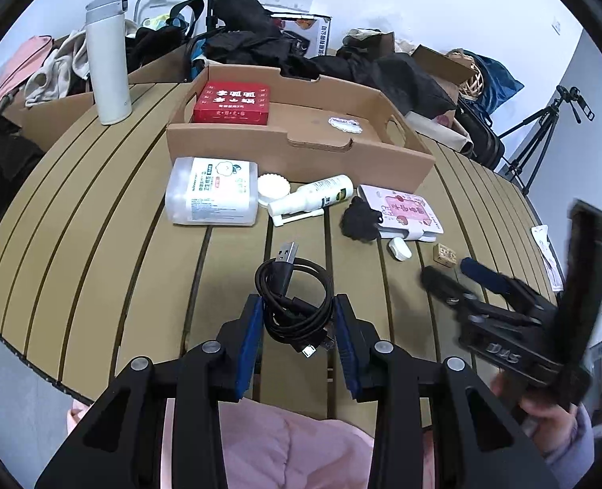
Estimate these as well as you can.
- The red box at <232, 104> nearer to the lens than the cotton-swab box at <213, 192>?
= No.
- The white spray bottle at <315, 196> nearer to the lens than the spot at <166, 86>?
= Yes.
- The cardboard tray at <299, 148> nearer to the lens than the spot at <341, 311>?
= No.
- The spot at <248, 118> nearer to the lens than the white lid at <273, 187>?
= No.
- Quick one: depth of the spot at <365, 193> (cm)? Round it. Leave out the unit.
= 27
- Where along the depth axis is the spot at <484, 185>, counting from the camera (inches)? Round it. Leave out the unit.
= 17
